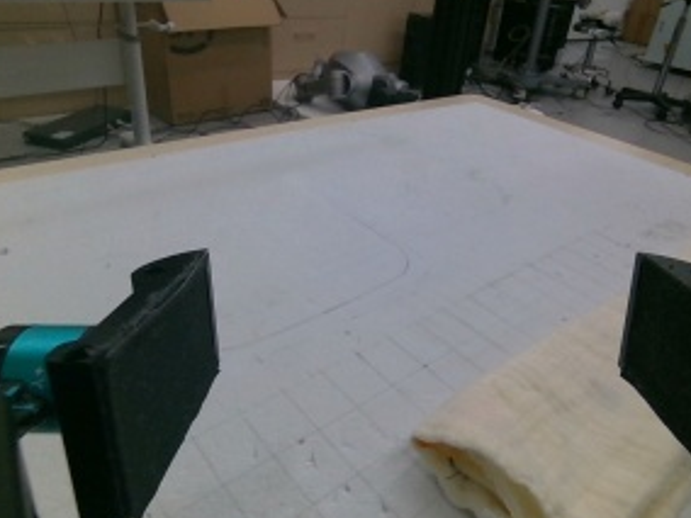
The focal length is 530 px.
Between the surface at (507,453) and the surface at (358,234), the one that comes first in depth is the surface at (507,453).
Ranking the surface at (96,125) and the surface at (614,76) by depth, the farther comes out as the surface at (614,76).
From the viewpoint of this photo, the surface at (565,13) is 338 cm away.
The surface at (147,171) lies at roughly 39 cm from the camera.
